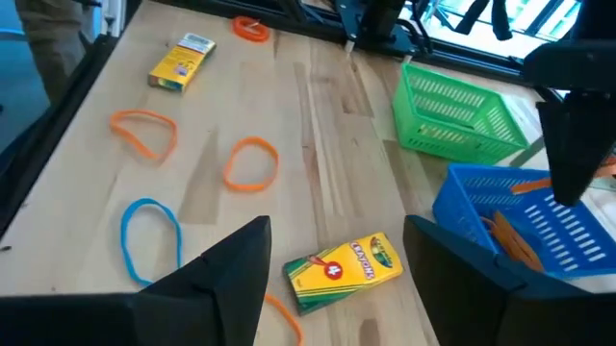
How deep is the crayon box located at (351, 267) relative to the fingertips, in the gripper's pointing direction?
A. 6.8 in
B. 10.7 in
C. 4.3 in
C. 4.3 in

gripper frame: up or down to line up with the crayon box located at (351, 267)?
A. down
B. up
A. down

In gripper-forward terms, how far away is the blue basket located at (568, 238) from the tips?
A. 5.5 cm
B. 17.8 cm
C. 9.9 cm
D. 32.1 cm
B. 17.8 cm

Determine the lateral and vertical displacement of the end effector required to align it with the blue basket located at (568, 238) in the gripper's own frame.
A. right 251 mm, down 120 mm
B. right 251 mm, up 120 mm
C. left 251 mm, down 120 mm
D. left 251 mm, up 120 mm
A. right 251 mm, down 120 mm

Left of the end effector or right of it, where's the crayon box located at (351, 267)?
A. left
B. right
B. right

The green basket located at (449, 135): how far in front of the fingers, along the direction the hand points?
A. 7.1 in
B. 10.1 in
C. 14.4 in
B. 10.1 in

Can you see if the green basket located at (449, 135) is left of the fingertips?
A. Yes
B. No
B. No

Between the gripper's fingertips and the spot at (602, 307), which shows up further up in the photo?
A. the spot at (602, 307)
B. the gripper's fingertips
B. the gripper's fingertips

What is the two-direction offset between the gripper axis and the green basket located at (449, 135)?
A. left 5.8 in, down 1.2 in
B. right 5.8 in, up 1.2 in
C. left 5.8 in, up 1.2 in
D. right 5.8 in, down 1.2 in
D. right 5.8 in, down 1.2 in

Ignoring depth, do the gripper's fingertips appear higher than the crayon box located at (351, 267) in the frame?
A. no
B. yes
B. yes

